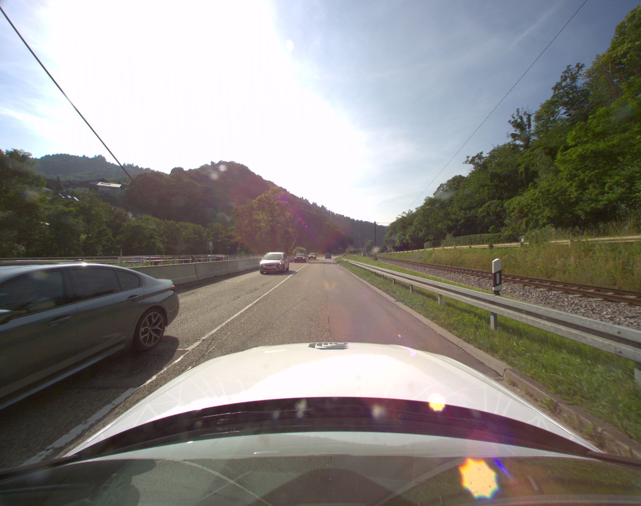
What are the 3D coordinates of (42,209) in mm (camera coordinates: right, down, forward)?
(-50293, -7324, 42732)

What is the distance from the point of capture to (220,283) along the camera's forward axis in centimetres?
1283

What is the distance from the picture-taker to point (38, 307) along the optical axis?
2565 mm

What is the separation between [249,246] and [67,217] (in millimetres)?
35667

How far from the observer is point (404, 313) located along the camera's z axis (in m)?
5.97

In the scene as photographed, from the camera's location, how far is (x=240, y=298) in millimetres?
8393

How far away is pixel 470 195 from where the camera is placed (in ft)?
157

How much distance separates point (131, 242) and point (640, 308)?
87.0 metres

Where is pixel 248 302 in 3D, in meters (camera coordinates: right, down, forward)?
(-2.42, 1.61, 7.63)

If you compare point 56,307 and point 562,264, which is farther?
point 562,264

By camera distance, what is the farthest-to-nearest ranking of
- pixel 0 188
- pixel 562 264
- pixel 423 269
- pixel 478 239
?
pixel 0 188 → pixel 478 239 → pixel 423 269 → pixel 562 264

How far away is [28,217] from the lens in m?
41.6

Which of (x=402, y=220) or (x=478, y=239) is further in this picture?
(x=402, y=220)

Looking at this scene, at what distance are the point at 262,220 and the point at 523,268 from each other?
2024 inches

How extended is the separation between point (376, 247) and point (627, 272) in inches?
1519

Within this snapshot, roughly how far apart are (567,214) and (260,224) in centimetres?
5825

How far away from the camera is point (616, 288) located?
8.12 meters

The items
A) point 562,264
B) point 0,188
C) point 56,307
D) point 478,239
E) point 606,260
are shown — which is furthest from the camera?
point 0,188

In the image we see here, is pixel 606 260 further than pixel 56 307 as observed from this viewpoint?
Yes

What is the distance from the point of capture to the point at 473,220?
1784 inches

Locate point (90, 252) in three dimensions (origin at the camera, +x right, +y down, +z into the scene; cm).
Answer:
(-5670, 12, 5797)

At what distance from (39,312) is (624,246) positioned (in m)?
17.2

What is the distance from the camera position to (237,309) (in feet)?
21.7
